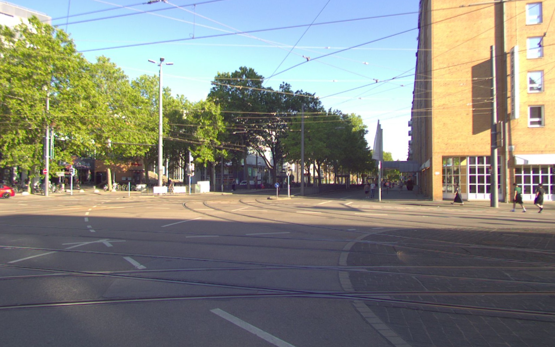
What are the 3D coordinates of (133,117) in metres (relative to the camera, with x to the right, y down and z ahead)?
(-23.11, -8.70, 54.10)

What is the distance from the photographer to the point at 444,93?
103 ft

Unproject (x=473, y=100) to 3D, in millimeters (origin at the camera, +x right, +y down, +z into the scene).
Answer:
(16588, -6041, 31012)

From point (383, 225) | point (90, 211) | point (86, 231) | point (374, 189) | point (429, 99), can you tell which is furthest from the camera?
point (374, 189)

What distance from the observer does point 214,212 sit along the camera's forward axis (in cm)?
1784

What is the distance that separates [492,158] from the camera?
3093cm

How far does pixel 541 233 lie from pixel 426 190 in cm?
3086

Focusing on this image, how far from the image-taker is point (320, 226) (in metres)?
12.8

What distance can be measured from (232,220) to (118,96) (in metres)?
46.5

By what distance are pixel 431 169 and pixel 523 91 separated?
9.19 metres

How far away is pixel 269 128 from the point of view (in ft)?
202

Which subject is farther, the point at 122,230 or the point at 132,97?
the point at 132,97

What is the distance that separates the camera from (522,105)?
99.0 ft

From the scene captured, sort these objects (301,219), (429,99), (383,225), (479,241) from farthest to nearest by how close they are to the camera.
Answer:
(429,99) → (301,219) → (383,225) → (479,241)

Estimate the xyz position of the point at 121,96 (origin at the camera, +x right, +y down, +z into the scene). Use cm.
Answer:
(-2496, -1197, 5382)

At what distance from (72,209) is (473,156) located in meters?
30.8

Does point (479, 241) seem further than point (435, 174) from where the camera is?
No

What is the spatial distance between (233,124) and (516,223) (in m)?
48.1

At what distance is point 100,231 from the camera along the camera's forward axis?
10.6 meters

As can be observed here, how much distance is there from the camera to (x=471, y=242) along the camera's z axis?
31.1 ft

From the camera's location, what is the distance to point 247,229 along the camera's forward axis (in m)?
11.4

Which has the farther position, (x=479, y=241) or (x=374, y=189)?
(x=374, y=189)

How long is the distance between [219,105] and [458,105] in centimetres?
2798
